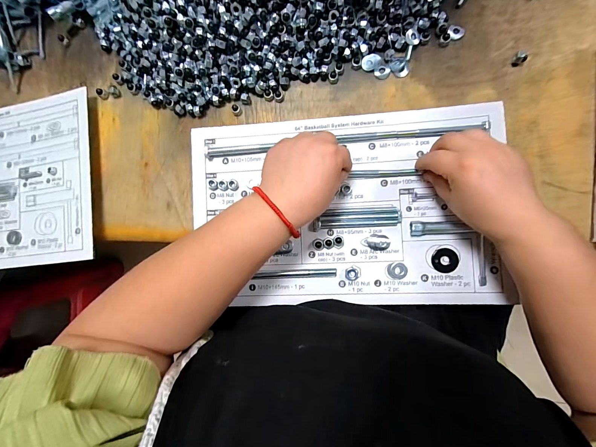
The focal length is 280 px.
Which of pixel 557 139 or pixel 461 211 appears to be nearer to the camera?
pixel 461 211

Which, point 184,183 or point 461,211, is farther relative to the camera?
point 184,183

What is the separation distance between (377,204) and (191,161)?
0.834 feet

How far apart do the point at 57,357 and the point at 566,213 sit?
1.703 feet

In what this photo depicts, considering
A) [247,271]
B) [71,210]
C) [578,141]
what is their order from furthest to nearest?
[71,210] > [578,141] > [247,271]

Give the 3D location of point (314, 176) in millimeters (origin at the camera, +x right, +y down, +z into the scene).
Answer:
(15, -45, 265)

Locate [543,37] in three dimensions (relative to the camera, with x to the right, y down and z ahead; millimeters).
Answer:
(304, -231, 346)

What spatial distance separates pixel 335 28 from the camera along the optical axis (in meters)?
0.352

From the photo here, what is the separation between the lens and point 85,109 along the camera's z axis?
0.397 meters

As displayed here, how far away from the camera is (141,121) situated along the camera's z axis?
0.403m

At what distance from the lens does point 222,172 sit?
377 millimetres

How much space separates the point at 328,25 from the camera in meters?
0.350

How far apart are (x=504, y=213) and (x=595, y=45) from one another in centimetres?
28.4

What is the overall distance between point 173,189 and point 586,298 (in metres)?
0.459

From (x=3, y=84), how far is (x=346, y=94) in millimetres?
524

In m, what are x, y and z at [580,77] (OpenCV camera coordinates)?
(0.341, -0.176, 0.338)

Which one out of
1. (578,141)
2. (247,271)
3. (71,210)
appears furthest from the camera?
(71,210)

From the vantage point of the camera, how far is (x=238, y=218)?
0.859 ft

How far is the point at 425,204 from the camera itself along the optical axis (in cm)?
34.7

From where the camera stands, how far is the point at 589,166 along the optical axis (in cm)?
33.7

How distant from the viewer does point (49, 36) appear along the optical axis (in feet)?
1.407

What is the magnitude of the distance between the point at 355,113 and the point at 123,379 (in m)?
0.365
